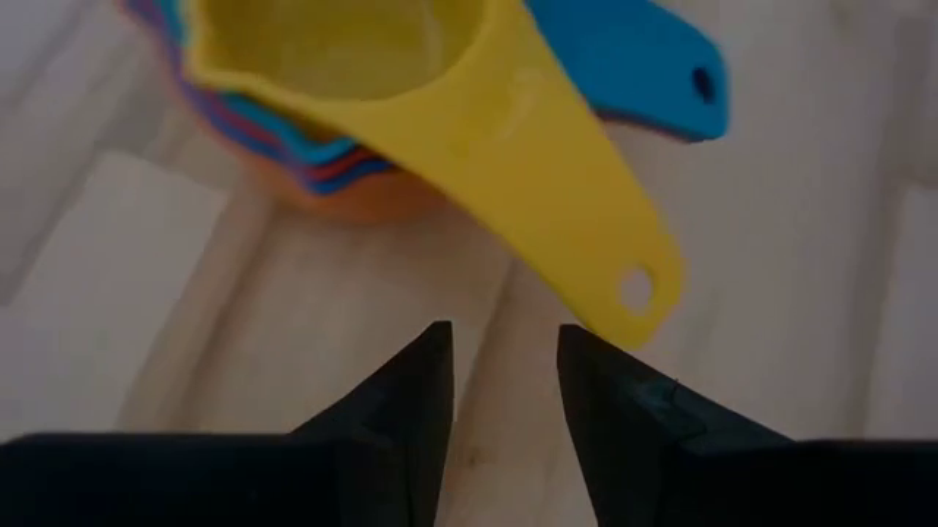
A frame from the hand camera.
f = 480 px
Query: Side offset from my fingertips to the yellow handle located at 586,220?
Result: 13 millimetres right
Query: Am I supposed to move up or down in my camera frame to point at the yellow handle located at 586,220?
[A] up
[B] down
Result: A
